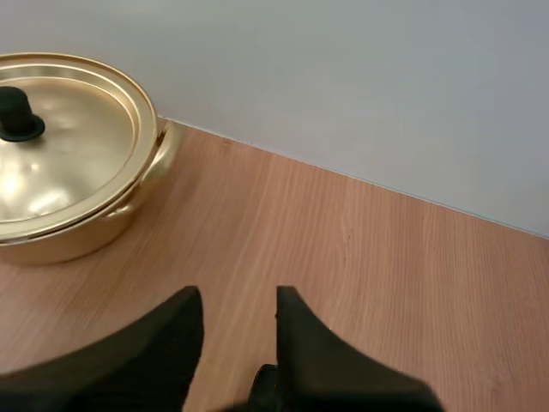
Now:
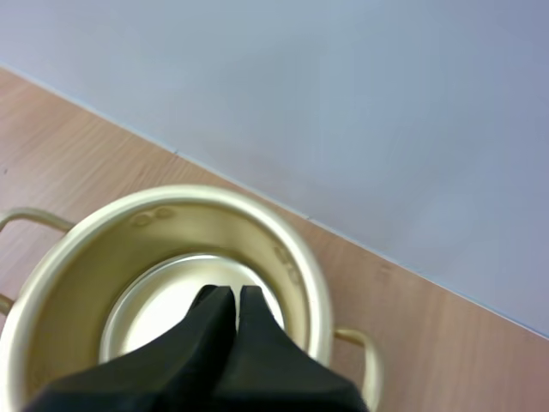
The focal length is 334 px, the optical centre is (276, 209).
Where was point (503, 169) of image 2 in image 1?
[254, 21]
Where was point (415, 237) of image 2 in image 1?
[236, 106]
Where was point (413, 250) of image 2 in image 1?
[239, 121]
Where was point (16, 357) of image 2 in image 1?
out of view
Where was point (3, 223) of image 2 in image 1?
out of view
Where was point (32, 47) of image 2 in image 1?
out of view
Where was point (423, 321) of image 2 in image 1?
[254, 171]
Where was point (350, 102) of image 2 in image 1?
out of view
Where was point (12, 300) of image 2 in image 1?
out of view
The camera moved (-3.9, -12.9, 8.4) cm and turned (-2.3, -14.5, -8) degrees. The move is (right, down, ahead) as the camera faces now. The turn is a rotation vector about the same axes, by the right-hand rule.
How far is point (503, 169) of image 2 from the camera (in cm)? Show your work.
In image 1: (254, 21)
Lens distortion: small
Without the rotation = (254, 21) rotated by (2.3, 14.5, 8) degrees = (369, 2)
Disparity in y = 2 − 169 = -167 px
Pixels from centre = 2 − 209 = -207 px
Depth = (focal length × move down − pixels from centre × move ahead) ÷ disparity = (334 × (-12.9) − (-207) × 8.4) ÷ (-167) = (-4308.6 − (-1738.8)) ÷ (-167) = -2569.8 ÷ (-167) = 15.4 cm
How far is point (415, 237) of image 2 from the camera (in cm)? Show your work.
In image 1: (236, 106)
Lens distortion: small
Without the rotation = (236, 106) rotated by (2.3, 14.5, 8) degrees = (337, 92)
Disparity in y = 92 − 237 = -145 px
Pixels from centre = 92 − 209 = -117 px
Depth = (focal length × move down − pixels from centre × move ahead) ÷ disparity = (334 × (-12.9) − (-117) × 8.4) ÷ (-145) = (-4308.6 − (-982.8)) ÷ (-145) = -3325.8 ÷ (-145) = 22.9 cm
